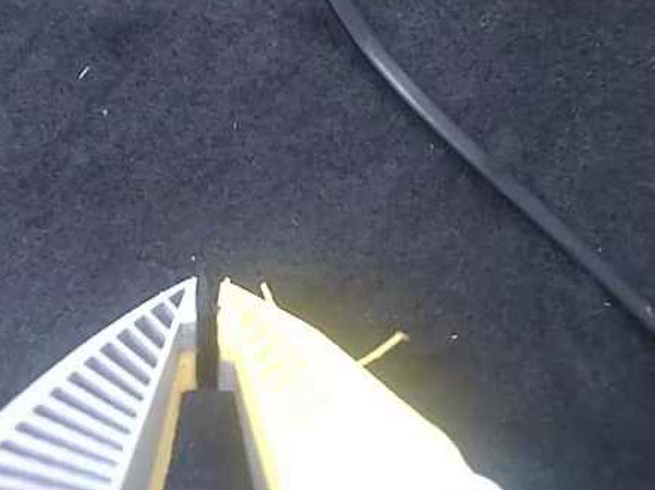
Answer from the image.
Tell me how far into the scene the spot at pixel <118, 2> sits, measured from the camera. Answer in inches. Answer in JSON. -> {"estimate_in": 6}
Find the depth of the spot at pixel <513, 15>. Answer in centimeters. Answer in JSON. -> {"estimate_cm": 15}
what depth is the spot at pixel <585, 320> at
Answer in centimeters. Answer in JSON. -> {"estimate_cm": 14}
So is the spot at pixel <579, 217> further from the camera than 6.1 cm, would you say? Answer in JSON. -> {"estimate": true}
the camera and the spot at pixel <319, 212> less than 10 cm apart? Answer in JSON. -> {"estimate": false}
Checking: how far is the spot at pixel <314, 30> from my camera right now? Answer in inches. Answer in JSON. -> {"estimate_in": 6}
